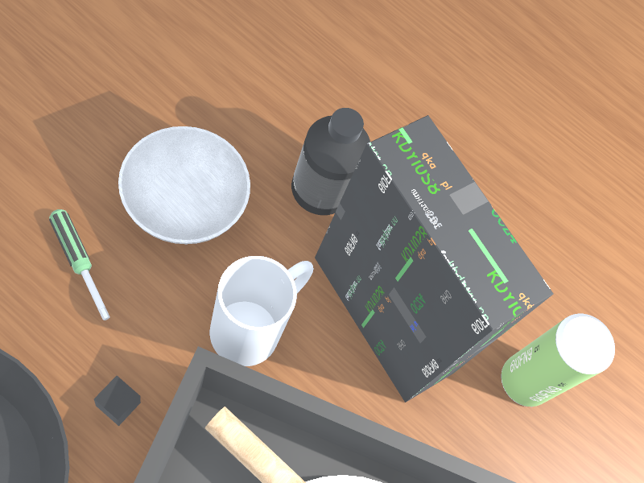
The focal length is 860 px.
> Tell me: the bowl seen at (184, 184) or the box seen at (424, 259), which is nearer the camera?
box
> Tell me: the screwdriver seen at (76, 253) or the point at (468, 237), which is nearer the camera?
point at (468, 237)
> how far is the screwdriver seen at (76, 253) from the point at (466, 365) in real life
Answer in inches.
15.2
> Distance between the bowl seen at (184, 184) and the point at (62, 277) please
Answer in inches.
5.9
> At what distance from the camera does the mug seen at (254, 305) appear? Answer in inches.
32.2
> Distance of the point at (466, 365) from the lens? Answer in inches.
32.9
> Is the separation between the point at (364, 469) and the camera under 50 inches? (yes/no)
Yes.
